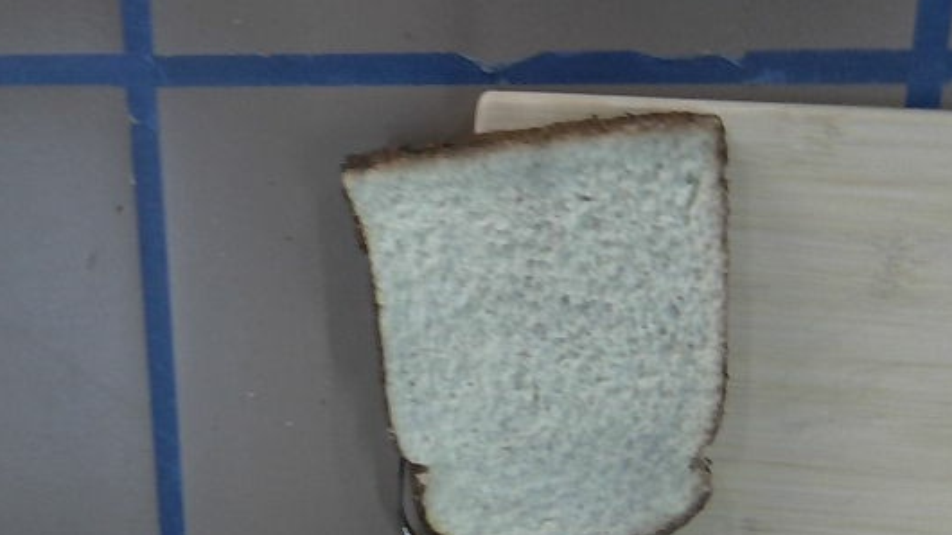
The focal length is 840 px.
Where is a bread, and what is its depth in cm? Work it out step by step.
Position in the image: (550, 263)
Edge pixels: (385, 366), (723, 322)
Apparent span = sqrt((723 - 385)**2 + (366 - 322)**2) = 341 px
True span ~ 9.8 cm
Distance = focal length * true span / apparent span = 840 * 9.8 / 341 = 24.1 cm
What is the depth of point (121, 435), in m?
0.30
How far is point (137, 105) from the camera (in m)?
0.27
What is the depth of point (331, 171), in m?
0.27
